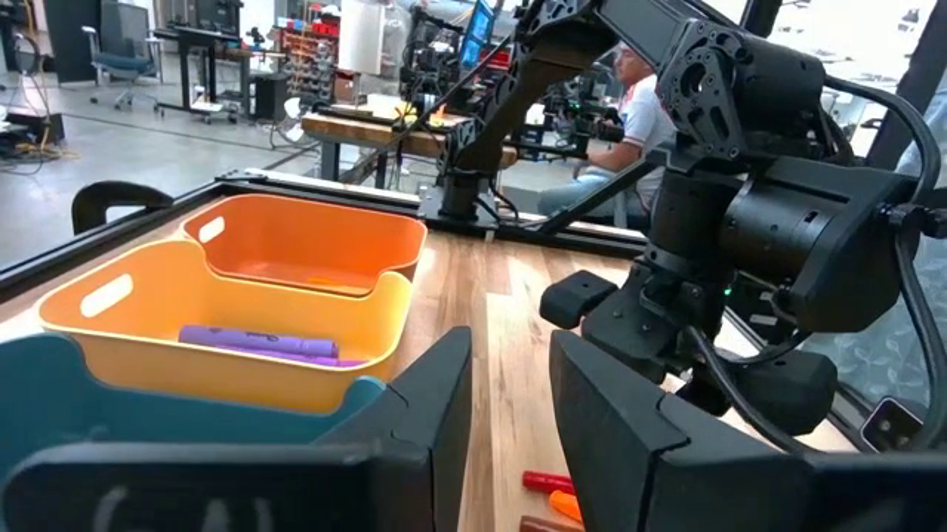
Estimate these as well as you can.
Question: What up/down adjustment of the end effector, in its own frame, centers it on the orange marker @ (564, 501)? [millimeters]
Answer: down: 189 millimeters

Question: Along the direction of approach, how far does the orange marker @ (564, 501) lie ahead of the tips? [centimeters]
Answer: 13.9 centimeters

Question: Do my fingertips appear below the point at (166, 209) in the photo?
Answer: yes

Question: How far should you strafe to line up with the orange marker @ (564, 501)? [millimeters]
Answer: right: 45 millimeters

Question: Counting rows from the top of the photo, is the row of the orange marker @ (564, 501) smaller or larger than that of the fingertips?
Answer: larger

